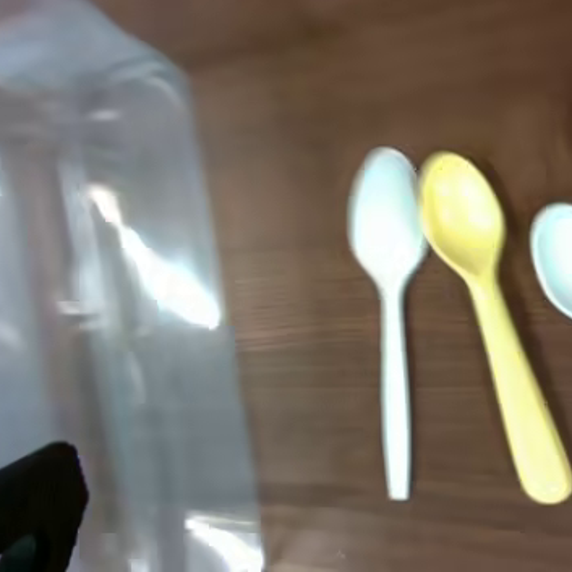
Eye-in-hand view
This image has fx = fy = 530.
Would cropping away the right half of the photo leave the yellow handle in it? Answer: no
From the camera's view, does the yellow handle add to the count of things on the gripper's left side? Answer: no
